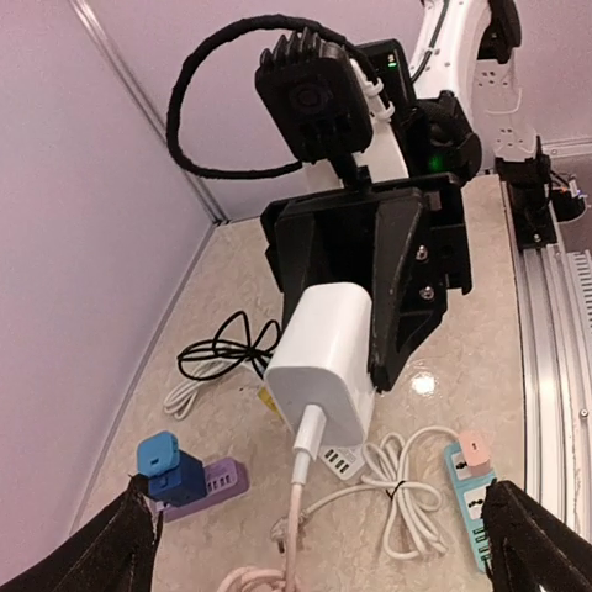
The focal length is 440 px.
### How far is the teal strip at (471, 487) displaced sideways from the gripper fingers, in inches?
Probably 6.9 in to the right.

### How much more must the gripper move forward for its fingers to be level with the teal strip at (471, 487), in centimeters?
Estimated 22.9 cm.

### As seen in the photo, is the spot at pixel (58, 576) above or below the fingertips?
In the photo, the spot at pixel (58, 576) is below the fingertips.

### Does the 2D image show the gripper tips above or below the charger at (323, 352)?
The gripper tips appear below the charger at (323, 352) in the 2D image.

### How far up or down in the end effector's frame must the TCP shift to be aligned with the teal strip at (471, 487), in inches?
The gripper should go 11.4 in down.

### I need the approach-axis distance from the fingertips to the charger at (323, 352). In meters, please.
0.048 m.

